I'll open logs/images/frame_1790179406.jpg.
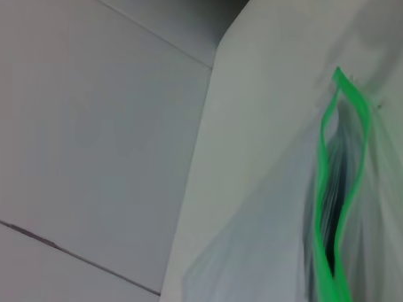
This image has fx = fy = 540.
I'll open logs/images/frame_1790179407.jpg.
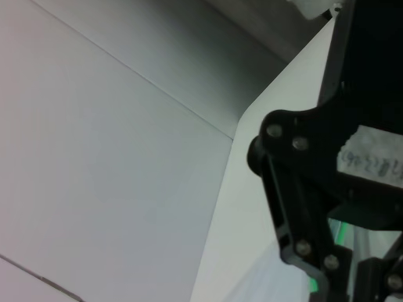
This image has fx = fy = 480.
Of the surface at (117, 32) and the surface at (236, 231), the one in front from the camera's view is the surface at (236, 231).
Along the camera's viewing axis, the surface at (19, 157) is 21.6 inches out.
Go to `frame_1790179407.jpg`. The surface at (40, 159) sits 22.2 inches from the camera.
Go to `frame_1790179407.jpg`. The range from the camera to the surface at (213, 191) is 27.2 inches.
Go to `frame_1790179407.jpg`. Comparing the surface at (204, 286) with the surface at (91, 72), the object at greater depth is the surface at (91, 72).
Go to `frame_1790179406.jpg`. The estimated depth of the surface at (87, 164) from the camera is 23.2 inches.
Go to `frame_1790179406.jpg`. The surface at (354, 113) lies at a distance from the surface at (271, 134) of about 4.9 inches.
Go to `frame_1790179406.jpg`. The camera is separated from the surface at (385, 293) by 10.1 inches.
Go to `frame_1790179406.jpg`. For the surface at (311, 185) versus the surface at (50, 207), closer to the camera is the surface at (311, 185).
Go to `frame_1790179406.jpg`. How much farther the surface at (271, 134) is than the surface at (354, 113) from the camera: 4.7 inches.
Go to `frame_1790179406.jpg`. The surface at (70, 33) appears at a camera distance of 26.9 inches.
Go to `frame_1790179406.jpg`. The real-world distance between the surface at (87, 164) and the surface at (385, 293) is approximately 15.6 inches.
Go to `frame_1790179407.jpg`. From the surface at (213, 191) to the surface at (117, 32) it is 12.0 inches.
